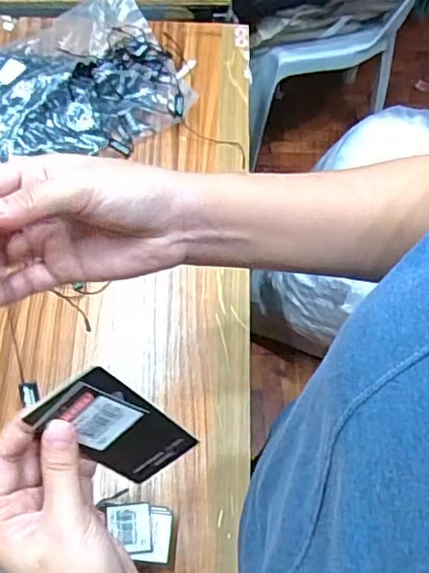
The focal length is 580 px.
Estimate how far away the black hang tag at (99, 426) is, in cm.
32.4
